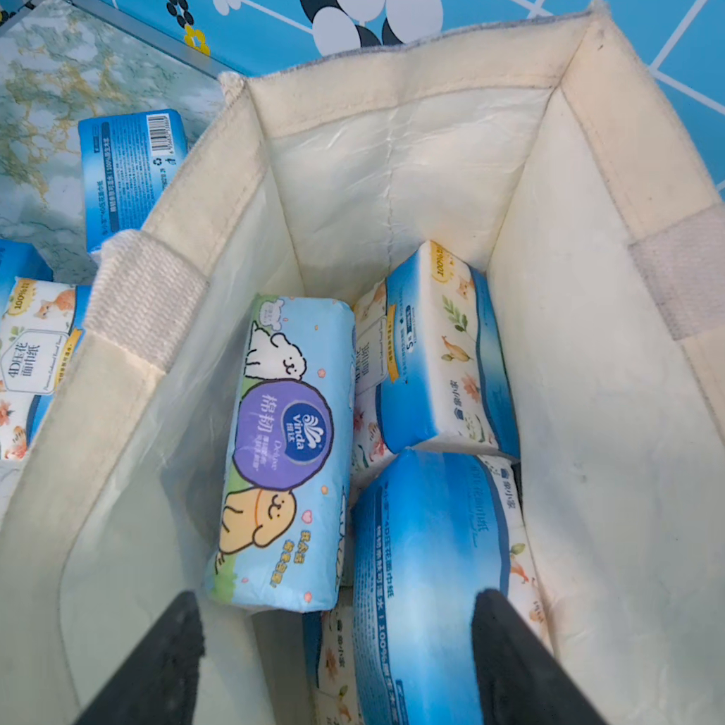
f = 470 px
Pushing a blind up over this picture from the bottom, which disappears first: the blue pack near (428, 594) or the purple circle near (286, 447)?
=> the blue pack
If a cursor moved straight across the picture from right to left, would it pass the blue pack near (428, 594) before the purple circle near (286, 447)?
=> yes
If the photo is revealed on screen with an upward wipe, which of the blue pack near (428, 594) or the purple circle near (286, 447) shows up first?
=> the blue pack
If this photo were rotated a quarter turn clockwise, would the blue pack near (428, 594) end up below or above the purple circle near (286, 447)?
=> below
